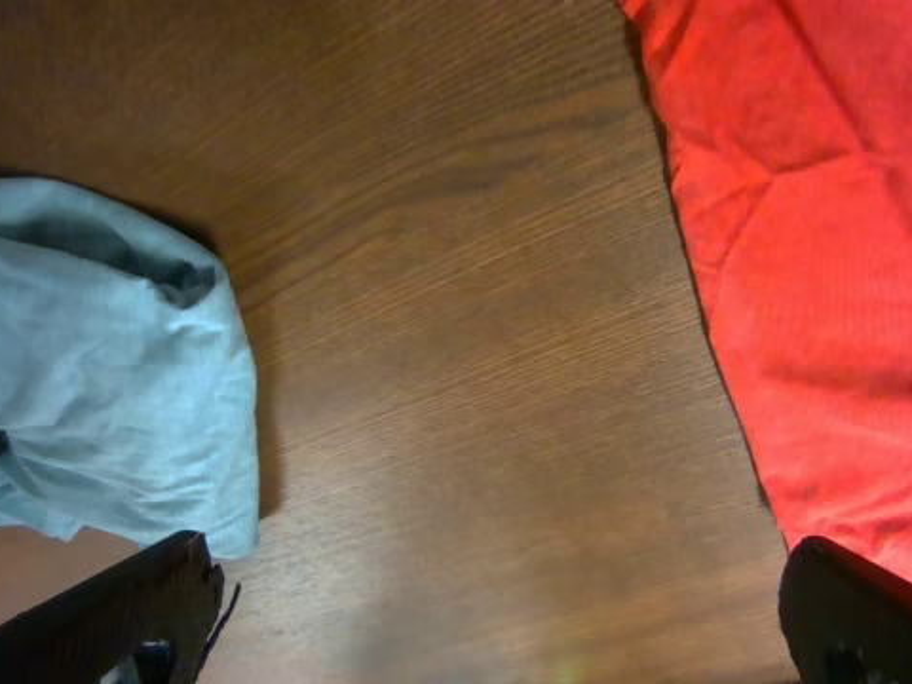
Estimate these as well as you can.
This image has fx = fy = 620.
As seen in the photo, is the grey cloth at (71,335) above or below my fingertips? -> Above
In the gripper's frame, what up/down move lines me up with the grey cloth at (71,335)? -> 0.044 m down
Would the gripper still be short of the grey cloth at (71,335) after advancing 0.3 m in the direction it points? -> Nope
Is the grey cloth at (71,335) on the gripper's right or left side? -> left
